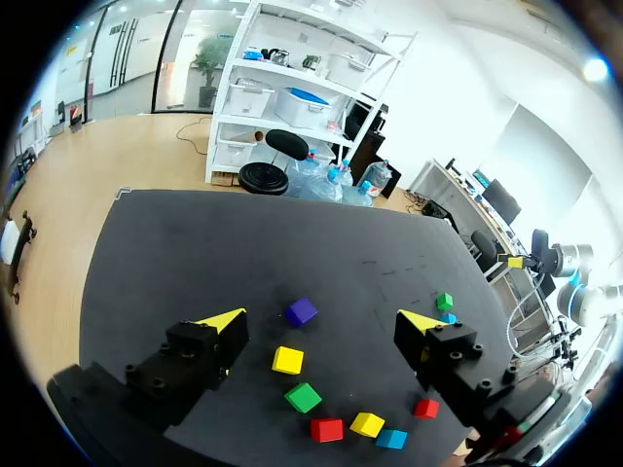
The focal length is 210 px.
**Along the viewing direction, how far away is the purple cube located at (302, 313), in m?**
0.264 m.

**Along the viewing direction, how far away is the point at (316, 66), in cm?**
109.7 cm.

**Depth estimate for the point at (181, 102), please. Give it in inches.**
85.7 in.

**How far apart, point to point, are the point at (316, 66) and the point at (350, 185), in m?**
0.969 m.

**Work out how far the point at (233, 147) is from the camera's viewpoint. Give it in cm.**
129.8 cm.

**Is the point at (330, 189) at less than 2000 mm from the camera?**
Yes.

